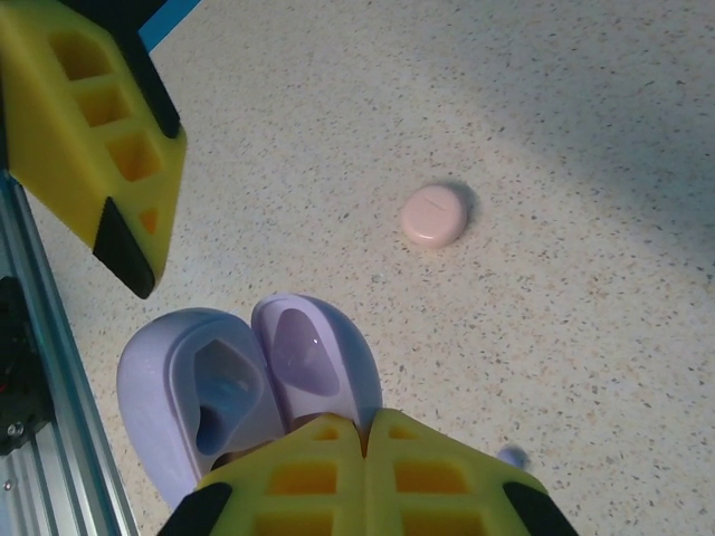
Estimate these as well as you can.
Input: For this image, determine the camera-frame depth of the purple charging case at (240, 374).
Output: About 8.4 centimeters.
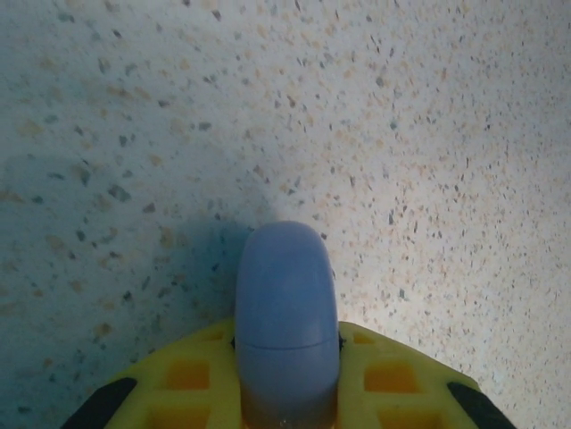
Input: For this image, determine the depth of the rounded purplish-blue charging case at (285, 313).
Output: About 6.4 centimeters.
